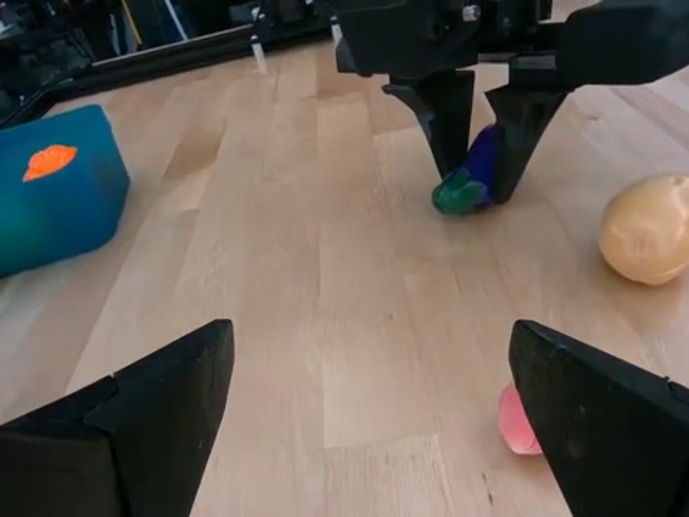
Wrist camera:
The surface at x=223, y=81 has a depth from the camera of 57 cm.
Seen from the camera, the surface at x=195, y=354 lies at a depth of 8 cm.
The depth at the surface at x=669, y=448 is 6 cm.
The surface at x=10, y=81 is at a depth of 307 cm.
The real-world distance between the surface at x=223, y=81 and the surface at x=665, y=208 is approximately 51 cm.
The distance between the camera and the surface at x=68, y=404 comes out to 6 cm.
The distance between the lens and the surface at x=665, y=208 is 21 cm.
